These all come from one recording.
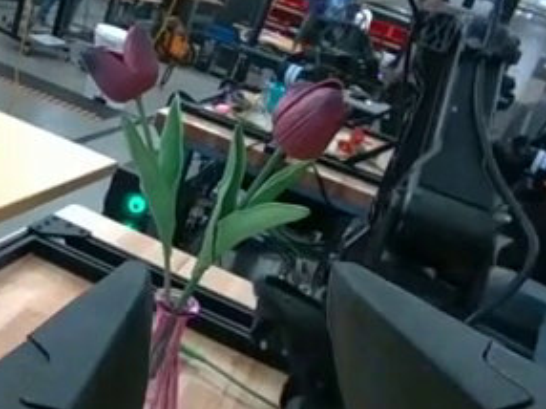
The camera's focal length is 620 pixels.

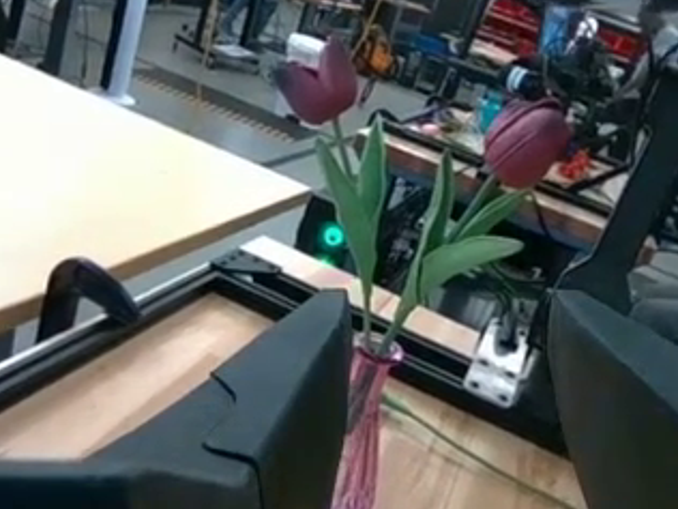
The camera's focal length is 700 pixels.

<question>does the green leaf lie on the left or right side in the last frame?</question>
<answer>right</answer>
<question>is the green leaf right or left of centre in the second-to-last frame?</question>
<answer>left</answer>
